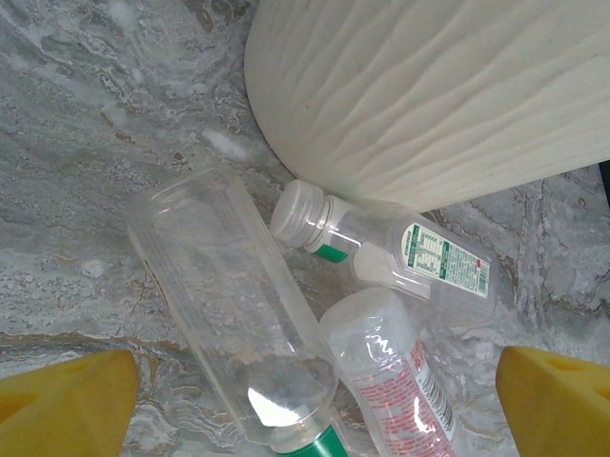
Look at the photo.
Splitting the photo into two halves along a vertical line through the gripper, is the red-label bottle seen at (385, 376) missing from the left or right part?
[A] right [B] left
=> [B] left
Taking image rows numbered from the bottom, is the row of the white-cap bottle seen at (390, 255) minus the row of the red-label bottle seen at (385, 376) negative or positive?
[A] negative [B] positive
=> [B] positive
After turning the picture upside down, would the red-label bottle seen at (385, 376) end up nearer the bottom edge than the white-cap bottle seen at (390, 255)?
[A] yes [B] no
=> [B] no
